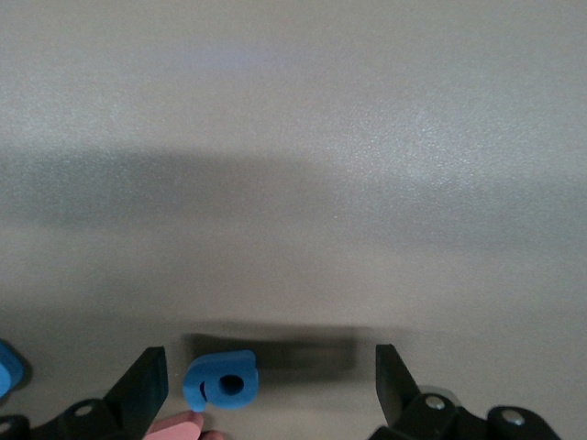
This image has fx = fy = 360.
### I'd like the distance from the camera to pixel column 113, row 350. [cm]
15.9

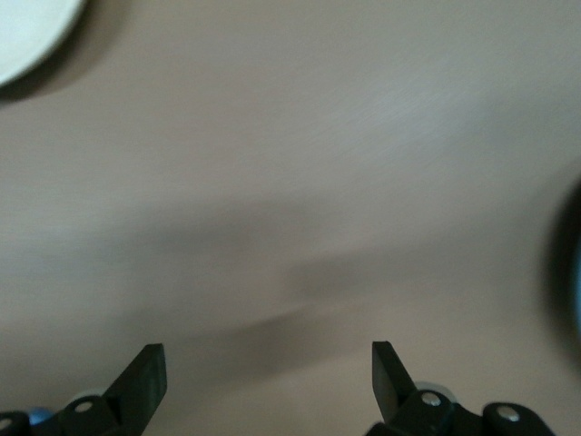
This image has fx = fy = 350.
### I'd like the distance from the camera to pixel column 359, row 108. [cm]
21.8

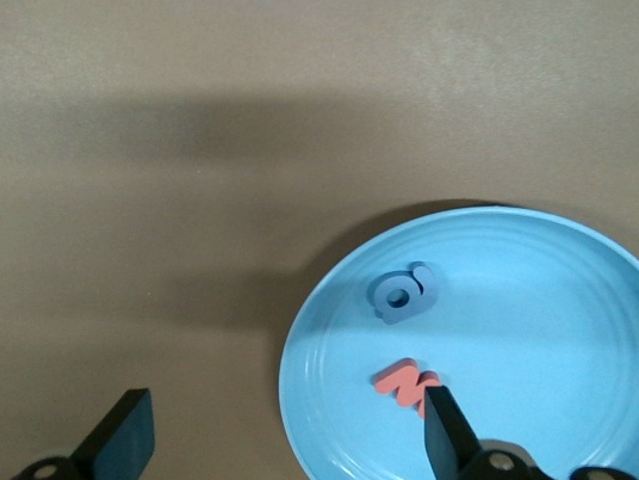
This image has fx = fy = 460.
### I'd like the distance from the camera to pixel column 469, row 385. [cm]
24.7

